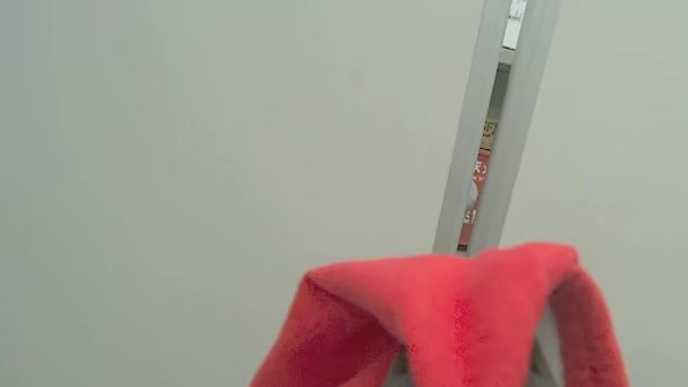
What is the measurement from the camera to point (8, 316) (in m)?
0.649

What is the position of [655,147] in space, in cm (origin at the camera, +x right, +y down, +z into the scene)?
(39.7, -6.2, 66.4)

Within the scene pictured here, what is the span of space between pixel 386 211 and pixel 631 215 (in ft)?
1.067

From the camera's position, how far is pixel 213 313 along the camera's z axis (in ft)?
2.194

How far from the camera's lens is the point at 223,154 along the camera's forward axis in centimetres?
63.3

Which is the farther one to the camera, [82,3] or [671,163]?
[671,163]

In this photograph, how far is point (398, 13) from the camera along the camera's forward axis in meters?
0.613

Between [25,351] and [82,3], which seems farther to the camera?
[25,351]

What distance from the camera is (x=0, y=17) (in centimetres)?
58.4

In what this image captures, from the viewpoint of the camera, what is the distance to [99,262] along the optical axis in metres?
0.645

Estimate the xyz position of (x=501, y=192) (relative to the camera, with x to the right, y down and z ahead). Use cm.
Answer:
(19.3, -0.1, 66.7)

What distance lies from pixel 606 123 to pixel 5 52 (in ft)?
2.093

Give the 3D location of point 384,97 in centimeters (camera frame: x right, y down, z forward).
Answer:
(4.7, -10.6, 63.4)

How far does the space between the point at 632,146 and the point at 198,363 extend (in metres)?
0.592

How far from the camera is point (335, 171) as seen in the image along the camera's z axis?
647 mm

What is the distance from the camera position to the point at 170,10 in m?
0.594

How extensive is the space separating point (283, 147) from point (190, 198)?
11.2 cm

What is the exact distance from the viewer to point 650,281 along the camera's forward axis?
0.704m

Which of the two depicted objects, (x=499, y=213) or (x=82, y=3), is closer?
(x=82, y=3)

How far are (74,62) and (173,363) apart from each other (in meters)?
0.337
